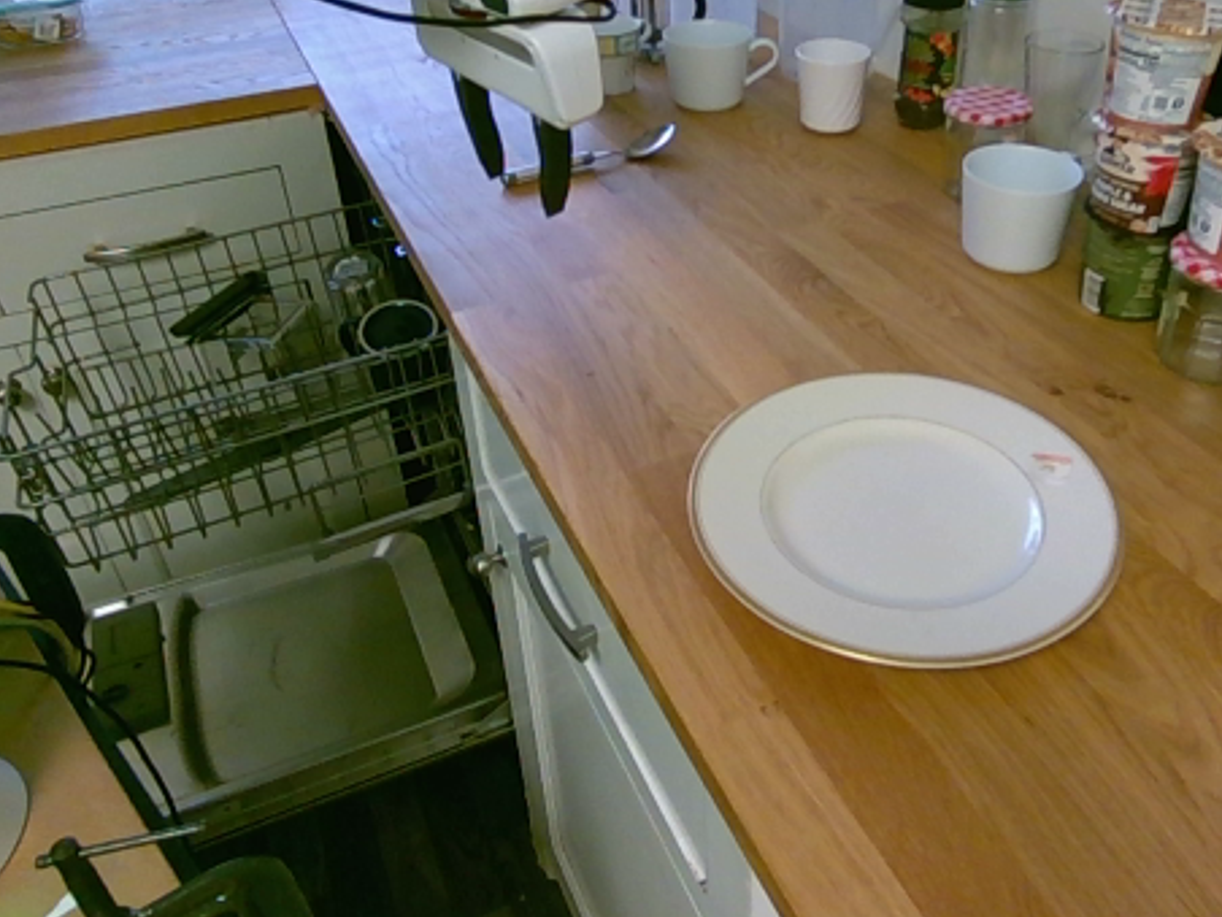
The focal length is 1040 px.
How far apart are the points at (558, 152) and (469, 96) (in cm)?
10.8
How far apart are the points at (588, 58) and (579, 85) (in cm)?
1.9
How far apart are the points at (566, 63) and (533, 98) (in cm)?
5.0
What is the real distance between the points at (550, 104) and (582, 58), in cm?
4.1
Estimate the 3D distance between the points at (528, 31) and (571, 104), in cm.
5.7
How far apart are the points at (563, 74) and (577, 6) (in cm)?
4.9
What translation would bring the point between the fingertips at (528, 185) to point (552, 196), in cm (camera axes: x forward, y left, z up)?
-4.3, -2.8, -1.4
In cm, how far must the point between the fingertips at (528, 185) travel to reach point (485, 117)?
6.4
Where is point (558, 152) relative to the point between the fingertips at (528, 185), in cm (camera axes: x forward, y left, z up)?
-6.8, -3.6, 1.5
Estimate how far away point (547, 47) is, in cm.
69.4
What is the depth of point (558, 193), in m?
0.815
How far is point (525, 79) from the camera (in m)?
0.740
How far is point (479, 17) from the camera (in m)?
0.733
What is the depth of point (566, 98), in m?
0.717
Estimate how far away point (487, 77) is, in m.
0.781
